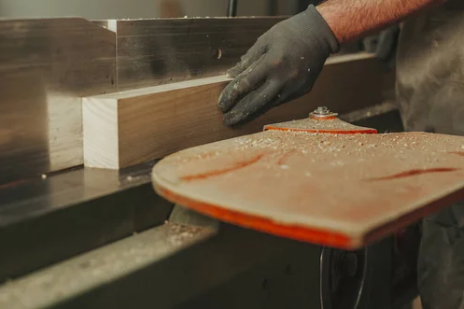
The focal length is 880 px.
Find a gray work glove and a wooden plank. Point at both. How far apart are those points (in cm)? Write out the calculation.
Gray work glove: pixel (278, 67), depth ~ 113.1 cm
Wooden plank: pixel (203, 119), depth ~ 110.8 cm
Offset across the image ~ 11.8 cm
Depth offset = 113.1 - 110.8 = 2.3 cm
Distance = sqrt(offset across the image**2 + depth offset**2) = sqrt(11.8**2 + 2.3**2) = 12.0 cm
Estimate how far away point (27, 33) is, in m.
0.955
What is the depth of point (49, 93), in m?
0.980
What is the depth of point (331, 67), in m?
1.315
